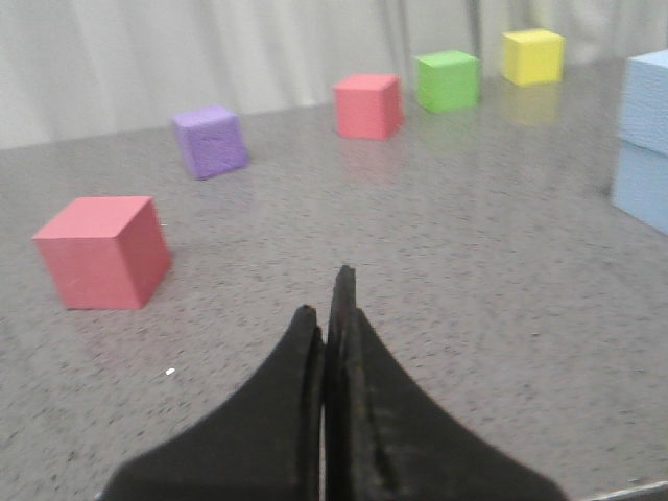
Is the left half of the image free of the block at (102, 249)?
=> no
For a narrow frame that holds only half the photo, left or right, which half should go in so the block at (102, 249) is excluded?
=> right
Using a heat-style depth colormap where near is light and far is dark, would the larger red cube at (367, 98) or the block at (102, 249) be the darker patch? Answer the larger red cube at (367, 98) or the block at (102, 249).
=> the larger red cube
